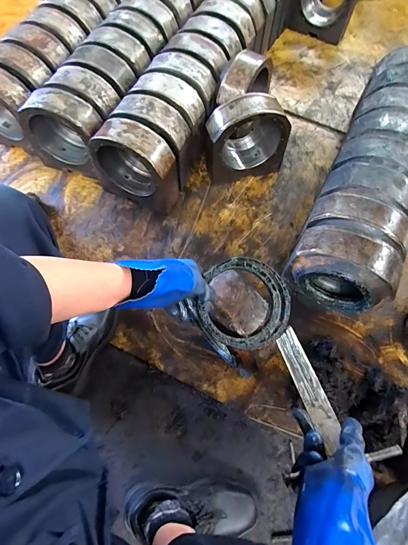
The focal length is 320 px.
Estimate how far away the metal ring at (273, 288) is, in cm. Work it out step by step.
Endpoints: (196, 307), (290, 307)
True span: about 17.3 cm
Span in the image = 290 - 196 = 94 px
Depth = focal length * true span / span in the image = 320 * 17.3 / 94 = 58.9 cm
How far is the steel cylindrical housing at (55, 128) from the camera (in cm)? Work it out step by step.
Endpoints: (20, 121), (103, 121)
True span: about 23.5 cm
Span in the image = 103 - 20 = 83 px
Depth = focal length * true span / span in the image = 320 * 23.5 / 83 = 90.6 cm
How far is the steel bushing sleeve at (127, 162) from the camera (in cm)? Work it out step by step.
Endpoints: (96, 132), (163, 180)
True span: about 23.1 cm
Span in the image = sqrt((163 - 96)^2 + (180 - 132)^2) = 82 px
Depth = focal length * true span / span in the image = 320 * 23.1 / 82 = 90.1 cm
